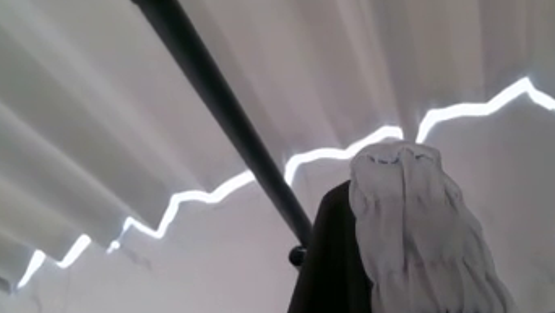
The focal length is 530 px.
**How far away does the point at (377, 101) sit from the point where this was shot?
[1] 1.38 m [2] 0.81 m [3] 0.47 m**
1

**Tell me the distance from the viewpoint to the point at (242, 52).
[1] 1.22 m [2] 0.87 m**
1

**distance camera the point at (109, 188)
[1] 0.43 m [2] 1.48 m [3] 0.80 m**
2

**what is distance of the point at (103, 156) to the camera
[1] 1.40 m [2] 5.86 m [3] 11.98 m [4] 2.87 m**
1

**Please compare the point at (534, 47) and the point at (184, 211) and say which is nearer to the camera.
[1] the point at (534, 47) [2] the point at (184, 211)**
1

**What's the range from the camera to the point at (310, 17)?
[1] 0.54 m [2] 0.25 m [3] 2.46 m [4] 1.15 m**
4

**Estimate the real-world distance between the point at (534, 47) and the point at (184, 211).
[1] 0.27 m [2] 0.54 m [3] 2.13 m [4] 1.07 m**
4

